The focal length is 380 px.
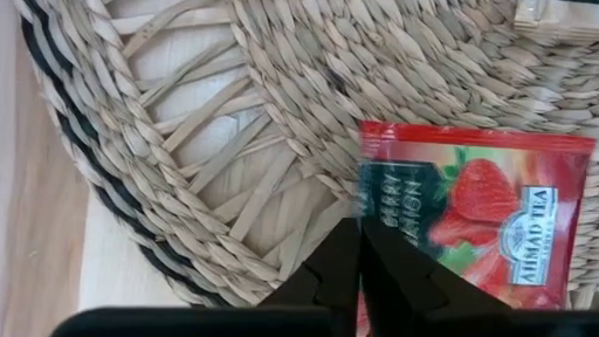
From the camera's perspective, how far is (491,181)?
0.361ft

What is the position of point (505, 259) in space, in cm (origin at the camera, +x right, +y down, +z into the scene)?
(6.4, 2.8, 11.3)

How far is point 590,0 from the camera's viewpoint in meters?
0.101

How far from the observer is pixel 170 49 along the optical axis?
122 mm

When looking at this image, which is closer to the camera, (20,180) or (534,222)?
(534,222)

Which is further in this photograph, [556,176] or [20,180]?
[20,180]

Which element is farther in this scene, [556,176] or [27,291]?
[27,291]

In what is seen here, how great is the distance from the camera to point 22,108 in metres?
0.131

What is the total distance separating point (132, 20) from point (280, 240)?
0.083m

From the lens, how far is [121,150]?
4.97 inches

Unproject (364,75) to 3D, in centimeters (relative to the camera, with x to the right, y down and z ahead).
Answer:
(2.1, -2.9, 11.8)

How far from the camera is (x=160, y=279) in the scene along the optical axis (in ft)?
0.445

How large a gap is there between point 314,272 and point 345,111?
0.206ft

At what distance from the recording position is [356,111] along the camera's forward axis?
120mm

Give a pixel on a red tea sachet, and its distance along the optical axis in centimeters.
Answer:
(472, 225), 11.2 centimeters

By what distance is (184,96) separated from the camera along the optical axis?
0.406ft

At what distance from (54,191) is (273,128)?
0.079 metres

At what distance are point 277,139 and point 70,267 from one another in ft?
0.285
